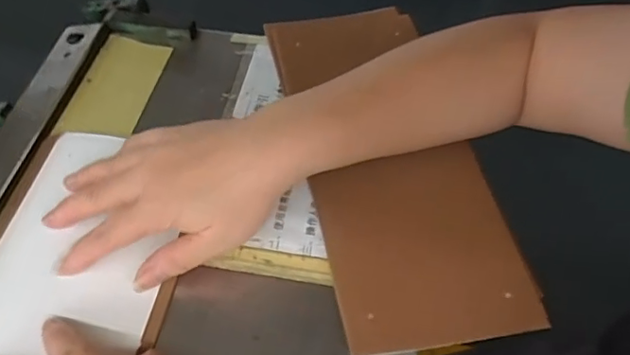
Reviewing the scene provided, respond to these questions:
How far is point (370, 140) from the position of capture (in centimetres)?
33.6

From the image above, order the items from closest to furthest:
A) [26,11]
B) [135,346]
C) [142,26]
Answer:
[135,346], [142,26], [26,11]

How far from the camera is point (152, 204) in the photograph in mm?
322

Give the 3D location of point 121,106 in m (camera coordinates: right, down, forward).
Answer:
(-0.150, -0.055, 0.424)

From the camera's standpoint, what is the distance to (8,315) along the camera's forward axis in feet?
1.071

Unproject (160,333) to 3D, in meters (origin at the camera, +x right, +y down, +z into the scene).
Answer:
(-0.091, 0.092, 0.321)

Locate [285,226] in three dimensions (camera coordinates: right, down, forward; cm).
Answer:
(-2.0, 3.3, 36.9)

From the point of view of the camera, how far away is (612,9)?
333 mm

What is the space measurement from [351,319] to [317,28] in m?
0.263

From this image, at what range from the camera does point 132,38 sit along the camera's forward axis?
48.2cm

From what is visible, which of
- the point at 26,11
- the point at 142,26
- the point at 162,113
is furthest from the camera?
the point at 26,11

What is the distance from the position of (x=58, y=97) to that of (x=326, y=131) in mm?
238

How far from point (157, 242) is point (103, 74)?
18.0 centimetres

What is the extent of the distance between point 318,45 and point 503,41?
173 mm

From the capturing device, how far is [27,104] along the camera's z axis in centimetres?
41.3

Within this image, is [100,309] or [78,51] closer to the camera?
[100,309]

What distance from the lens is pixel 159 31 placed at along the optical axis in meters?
0.479

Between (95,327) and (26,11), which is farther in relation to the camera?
(26,11)

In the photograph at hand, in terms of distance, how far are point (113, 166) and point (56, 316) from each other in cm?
9.8

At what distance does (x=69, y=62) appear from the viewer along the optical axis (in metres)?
0.450

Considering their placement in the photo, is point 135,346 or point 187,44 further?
point 187,44

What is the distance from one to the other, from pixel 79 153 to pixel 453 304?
0.280m

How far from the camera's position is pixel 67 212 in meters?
0.346
